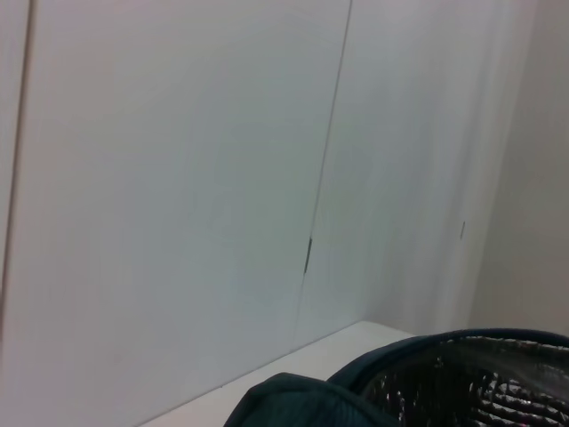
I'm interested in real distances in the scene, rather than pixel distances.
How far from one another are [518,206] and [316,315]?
1107 millimetres

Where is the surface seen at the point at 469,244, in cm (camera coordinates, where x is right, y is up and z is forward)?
(49.9, -7.3, 142.4)

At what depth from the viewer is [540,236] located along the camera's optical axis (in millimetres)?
1564

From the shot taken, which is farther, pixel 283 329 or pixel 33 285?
pixel 283 329

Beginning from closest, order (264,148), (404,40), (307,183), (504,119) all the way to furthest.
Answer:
1. (264,148)
2. (307,183)
3. (404,40)
4. (504,119)

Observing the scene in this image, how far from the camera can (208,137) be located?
0.449 metres

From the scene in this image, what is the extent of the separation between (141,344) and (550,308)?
144.1 centimetres

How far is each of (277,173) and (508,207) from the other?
1247 millimetres

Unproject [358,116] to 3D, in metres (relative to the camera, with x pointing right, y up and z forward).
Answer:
(0.100, 0.126, 0.681)

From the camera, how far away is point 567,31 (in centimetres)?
151.1

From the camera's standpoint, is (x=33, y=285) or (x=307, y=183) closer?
(x=33, y=285)

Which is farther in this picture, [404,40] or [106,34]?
[404,40]

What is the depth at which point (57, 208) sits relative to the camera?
34.2 cm

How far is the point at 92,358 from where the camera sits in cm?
39.4

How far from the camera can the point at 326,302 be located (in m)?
0.721

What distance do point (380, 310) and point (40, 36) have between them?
28.78 inches

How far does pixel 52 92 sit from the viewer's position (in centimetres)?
32.2

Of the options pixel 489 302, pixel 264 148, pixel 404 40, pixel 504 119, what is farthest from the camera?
pixel 489 302

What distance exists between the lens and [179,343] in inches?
18.72

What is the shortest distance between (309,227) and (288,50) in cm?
20.9

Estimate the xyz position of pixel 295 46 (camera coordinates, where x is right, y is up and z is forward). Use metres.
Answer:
(0.016, 0.165, 0.529)

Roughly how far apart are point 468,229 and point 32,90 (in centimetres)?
123.2

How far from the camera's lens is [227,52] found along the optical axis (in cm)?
44.5
